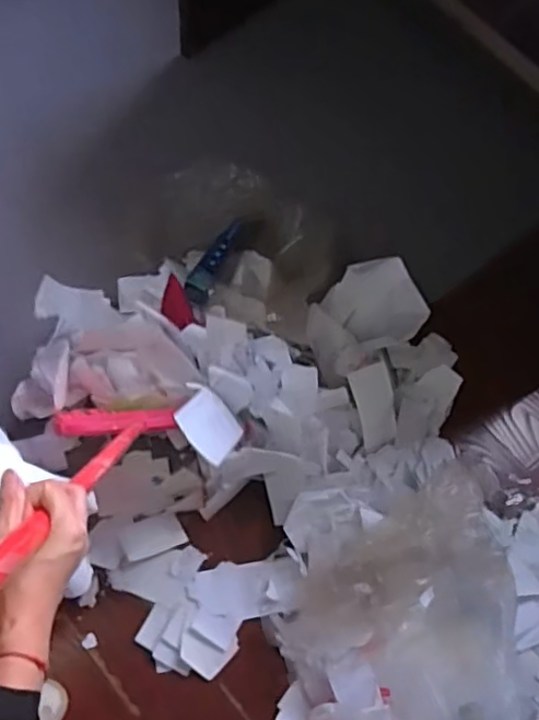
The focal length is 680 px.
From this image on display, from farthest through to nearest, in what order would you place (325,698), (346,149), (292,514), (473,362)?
(346,149) > (473,362) > (292,514) > (325,698)

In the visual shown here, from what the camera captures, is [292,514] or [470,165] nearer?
[292,514]

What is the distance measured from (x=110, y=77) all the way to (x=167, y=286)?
3.318ft

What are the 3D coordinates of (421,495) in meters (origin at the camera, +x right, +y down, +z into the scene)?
(0.263, 0.244, 1.194)

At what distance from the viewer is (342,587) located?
116.6 cm

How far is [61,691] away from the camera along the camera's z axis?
1.115m

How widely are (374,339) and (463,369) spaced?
0.724ft

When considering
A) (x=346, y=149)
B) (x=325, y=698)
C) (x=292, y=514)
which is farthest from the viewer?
(x=346, y=149)

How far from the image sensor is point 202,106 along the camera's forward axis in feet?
6.261

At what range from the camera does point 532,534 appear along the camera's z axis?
4.373 ft

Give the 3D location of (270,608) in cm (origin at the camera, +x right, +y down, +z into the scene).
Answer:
(-0.1, 46.7, 121.5)

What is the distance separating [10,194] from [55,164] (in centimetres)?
16.9

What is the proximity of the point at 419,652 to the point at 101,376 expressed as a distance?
0.758 metres

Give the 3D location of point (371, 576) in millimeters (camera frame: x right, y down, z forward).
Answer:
(172, 378, 1148)

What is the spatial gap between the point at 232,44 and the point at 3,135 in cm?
76.9

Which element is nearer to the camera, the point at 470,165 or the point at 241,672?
the point at 241,672

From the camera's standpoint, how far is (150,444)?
4.406 feet

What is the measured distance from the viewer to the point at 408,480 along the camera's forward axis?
1297 mm

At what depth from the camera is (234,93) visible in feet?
6.101

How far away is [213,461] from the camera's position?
43.40 inches

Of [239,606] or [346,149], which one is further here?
[346,149]

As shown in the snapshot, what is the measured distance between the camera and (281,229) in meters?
1.511

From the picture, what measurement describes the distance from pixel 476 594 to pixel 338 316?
0.612 meters
